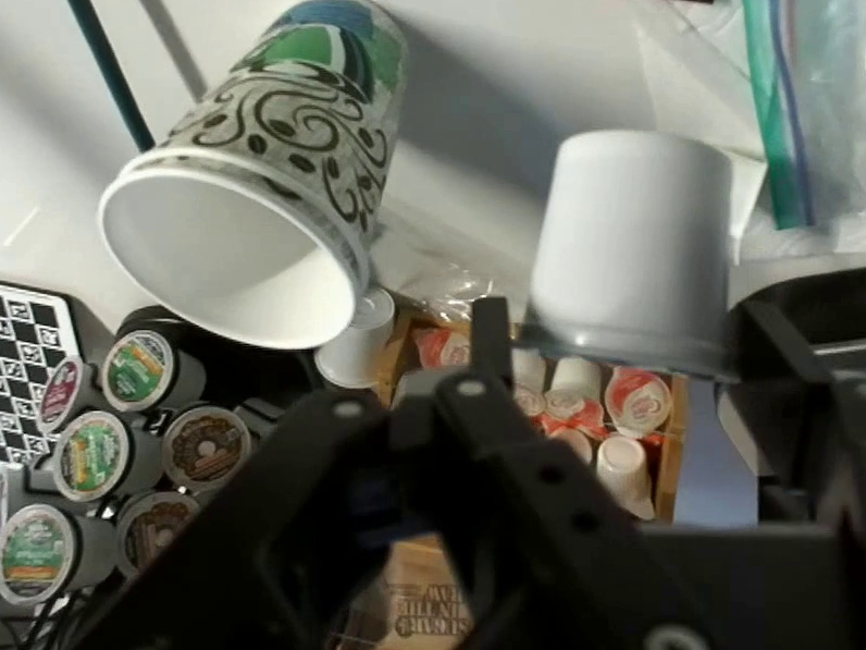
grip width for the paper cup:
8 cm
real length of the paper cup:
12 cm
the paper cup camera depth:
26 cm
